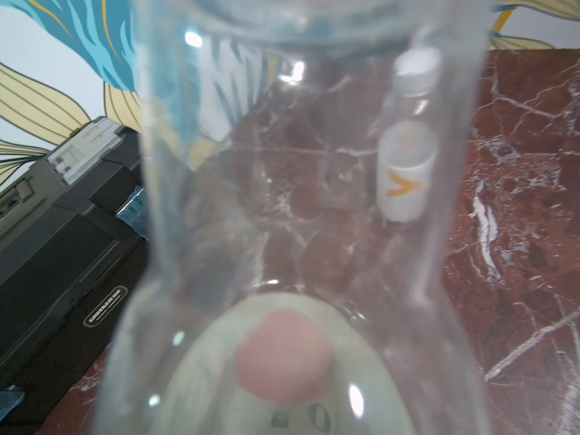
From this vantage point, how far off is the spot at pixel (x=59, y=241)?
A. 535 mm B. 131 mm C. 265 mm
C.
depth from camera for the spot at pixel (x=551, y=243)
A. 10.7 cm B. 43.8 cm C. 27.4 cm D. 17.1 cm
C.
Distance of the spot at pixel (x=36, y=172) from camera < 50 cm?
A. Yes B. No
A.
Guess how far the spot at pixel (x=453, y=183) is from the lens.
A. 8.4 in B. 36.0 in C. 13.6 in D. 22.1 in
C.
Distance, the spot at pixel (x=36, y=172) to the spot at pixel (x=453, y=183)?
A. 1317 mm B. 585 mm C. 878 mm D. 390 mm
B.
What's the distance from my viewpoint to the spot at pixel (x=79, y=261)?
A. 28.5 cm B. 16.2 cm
A.
